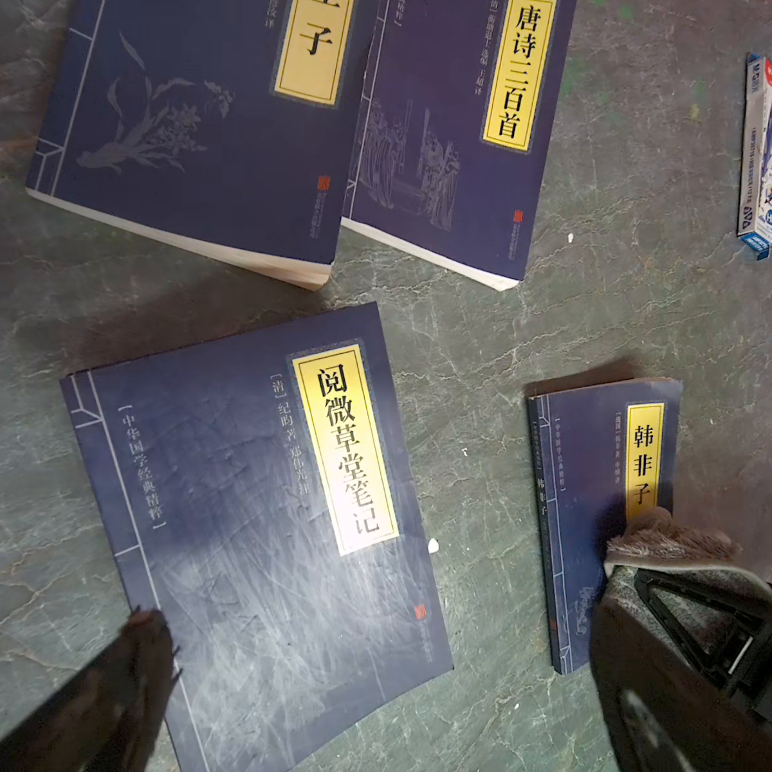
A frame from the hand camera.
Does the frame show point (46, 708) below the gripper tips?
yes
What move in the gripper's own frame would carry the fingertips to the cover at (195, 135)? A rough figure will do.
9 centimetres left, 9 centimetres up, 17 centimetres forward
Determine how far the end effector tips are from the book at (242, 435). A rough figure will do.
11 centimetres
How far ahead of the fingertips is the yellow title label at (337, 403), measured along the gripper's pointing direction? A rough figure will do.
11 centimetres
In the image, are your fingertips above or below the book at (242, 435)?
below
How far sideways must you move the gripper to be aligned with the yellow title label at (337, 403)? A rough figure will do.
2 centimetres left
